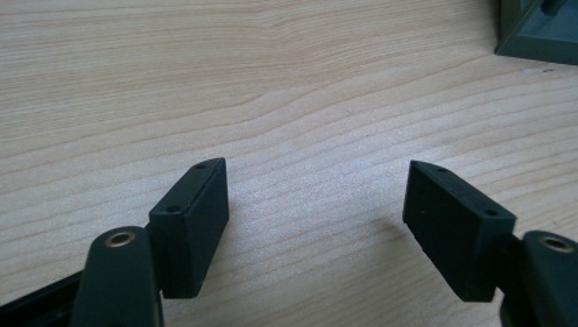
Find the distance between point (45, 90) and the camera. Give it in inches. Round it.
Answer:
5 inches
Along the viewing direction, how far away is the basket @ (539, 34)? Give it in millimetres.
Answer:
154 millimetres
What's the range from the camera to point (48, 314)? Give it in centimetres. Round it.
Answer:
6 centimetres
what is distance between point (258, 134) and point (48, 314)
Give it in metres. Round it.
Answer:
0.09 metres
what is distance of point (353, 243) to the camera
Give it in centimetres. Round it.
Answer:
11 centimetres
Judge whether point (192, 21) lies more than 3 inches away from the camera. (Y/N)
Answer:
Y
